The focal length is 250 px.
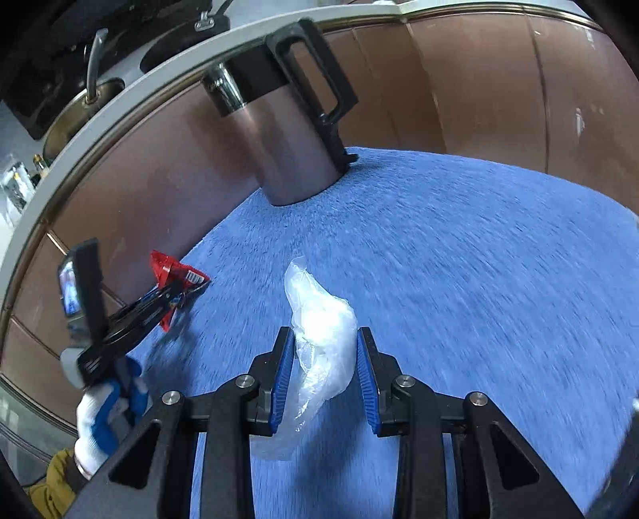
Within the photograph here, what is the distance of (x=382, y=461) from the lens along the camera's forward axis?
0.106m

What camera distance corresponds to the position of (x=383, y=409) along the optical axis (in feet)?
0.219

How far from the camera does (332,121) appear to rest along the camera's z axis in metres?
0.283

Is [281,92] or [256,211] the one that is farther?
[256,211]

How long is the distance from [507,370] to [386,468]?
0.089 m

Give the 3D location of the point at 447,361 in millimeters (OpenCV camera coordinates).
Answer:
(75, 55, 129)

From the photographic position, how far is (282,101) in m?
0.254

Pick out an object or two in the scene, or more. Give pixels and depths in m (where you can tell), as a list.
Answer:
- lidded pan [86,103]
- crumpled plastic bag [324,343]: 0.107 m
- pale worktop [120,103]

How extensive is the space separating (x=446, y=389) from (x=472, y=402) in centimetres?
6.7

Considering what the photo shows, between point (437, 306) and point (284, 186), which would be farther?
point (284, 186)

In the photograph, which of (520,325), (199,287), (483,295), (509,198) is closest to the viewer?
(520,325)

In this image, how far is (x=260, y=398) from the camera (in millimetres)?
71

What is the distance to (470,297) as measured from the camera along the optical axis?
149mm

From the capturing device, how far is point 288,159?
30.7cm

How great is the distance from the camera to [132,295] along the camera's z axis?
396mm

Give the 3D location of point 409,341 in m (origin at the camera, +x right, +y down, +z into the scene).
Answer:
(0.056, 0.045, 0.150)

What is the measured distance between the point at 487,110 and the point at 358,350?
93.4cm

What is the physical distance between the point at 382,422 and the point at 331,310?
0.199 feet
